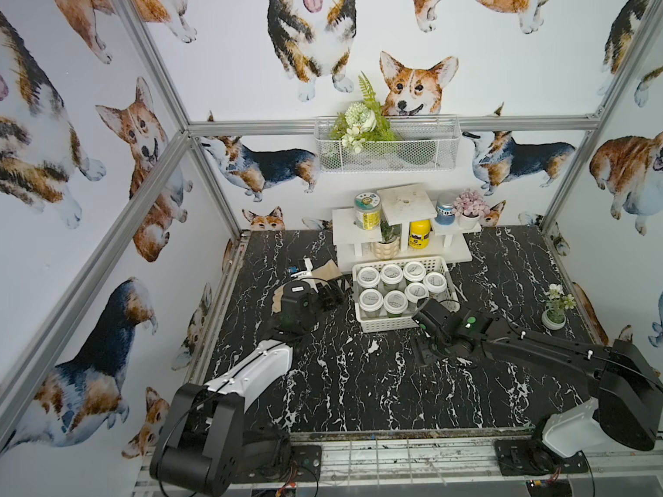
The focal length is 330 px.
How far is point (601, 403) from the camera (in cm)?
44.4
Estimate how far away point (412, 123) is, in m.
0.92
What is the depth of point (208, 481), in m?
0.41
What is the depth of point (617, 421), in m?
0.44
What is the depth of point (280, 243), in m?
1.20
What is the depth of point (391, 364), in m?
0.90
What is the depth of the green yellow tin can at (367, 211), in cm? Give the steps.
Edge pixels: (367, 192), (367, 230)
Real size ≈ 11.6 cm
Apparent size = 230 − 192 = 38 px
Distance = focal length × real size / apparent size = 330 × 11.6 / 38 = 100.7 cm
